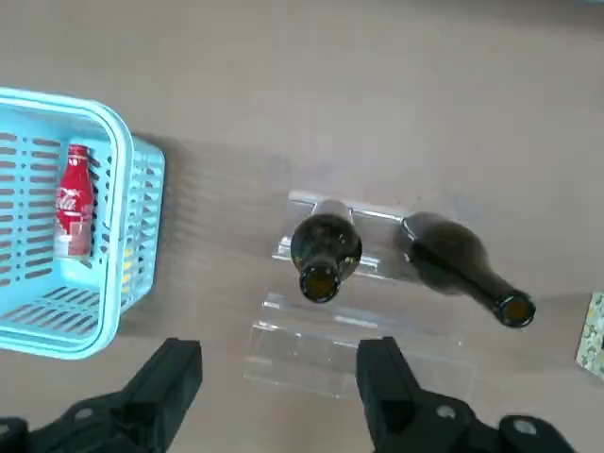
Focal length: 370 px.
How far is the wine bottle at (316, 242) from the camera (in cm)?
35.5
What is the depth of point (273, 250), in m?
0.60
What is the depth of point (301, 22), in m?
0.55
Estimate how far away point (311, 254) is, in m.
0.32
